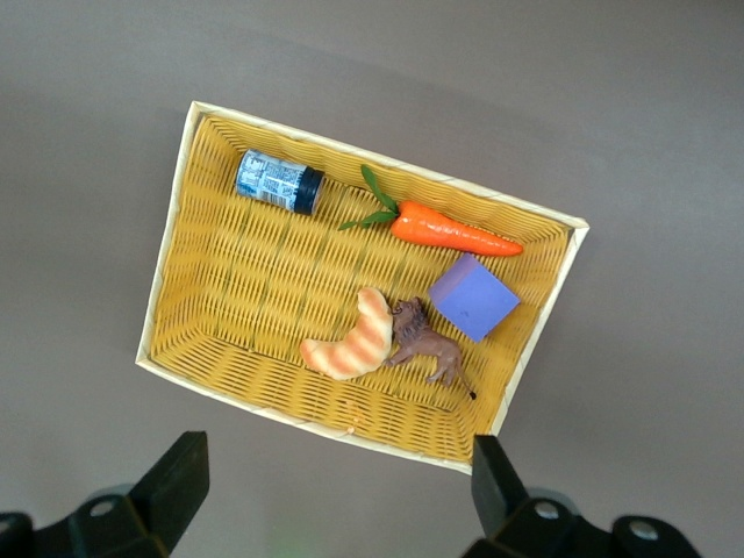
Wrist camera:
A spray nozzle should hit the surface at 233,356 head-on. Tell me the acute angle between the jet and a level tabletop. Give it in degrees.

23°.

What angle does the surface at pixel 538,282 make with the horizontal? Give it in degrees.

72°.

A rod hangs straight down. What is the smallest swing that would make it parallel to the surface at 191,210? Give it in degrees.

19°.

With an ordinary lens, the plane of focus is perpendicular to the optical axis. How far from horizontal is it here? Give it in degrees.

12°.

